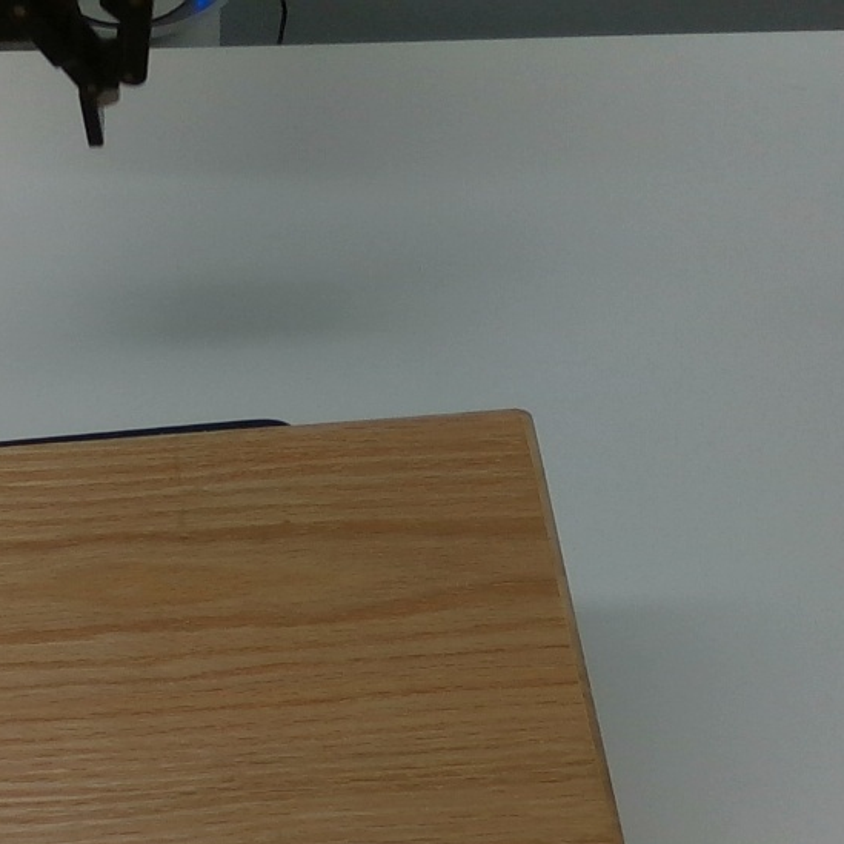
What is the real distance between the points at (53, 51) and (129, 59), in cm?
3.5
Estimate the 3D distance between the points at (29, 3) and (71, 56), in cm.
3.3
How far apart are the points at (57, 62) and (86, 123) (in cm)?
4.8
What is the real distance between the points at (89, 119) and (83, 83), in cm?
2.5
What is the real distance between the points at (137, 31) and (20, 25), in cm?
5.1
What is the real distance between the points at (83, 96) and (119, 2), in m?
0.056
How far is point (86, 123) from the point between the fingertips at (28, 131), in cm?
3.8
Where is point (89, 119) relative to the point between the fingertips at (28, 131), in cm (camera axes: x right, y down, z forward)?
3.3, 0.2, -2.4
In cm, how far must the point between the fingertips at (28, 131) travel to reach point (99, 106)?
4.6
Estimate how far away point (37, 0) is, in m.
0.586
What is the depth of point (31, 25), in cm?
58.9
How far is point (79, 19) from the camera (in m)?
0.621
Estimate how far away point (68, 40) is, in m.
0.614
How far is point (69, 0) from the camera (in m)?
0.587
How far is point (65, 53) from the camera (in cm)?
60.7
